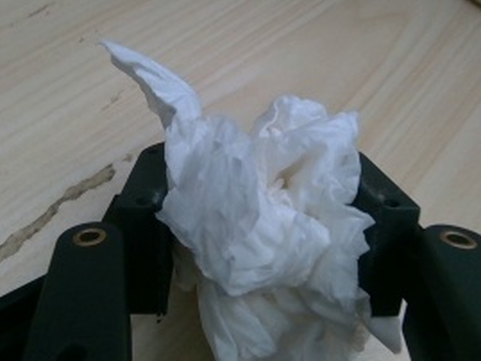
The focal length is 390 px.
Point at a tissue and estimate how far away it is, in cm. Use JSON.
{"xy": [258, 213], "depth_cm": 6.6}
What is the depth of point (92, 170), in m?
0.129
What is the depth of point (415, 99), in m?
0.154
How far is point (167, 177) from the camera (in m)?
0.079
